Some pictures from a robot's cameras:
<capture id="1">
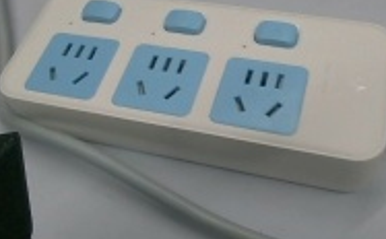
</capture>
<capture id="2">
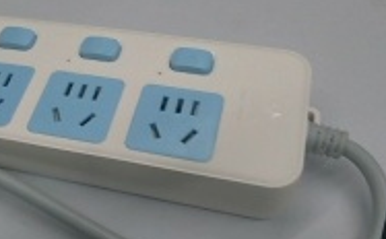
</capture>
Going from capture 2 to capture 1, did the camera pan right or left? left
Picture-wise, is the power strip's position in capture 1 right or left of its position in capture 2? right
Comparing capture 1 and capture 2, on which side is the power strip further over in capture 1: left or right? right
